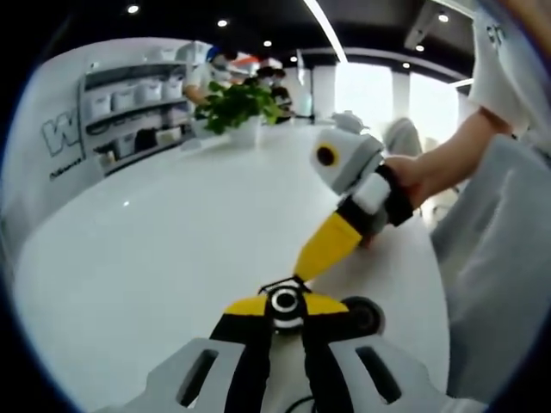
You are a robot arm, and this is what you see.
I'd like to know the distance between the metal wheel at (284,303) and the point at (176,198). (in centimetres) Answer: 30.6 centimetres
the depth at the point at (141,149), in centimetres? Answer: 158.5 centimetres
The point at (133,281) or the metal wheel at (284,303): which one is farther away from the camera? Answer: the point at (133,281)
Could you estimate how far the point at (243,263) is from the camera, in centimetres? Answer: 17.9 centimetres
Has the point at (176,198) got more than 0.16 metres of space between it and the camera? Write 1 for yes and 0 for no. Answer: 1
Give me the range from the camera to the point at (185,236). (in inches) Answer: 8.6 inches
